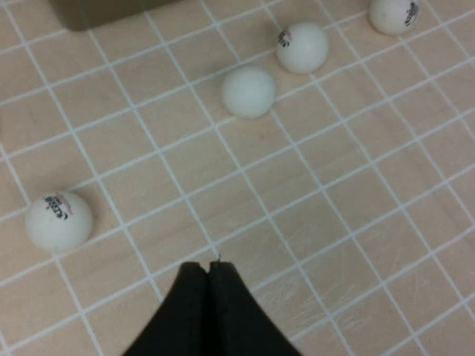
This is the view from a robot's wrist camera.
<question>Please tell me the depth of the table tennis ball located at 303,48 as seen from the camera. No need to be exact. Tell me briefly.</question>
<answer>Depth: 14 inches.</answer>
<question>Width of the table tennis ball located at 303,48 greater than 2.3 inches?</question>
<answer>no</answer>
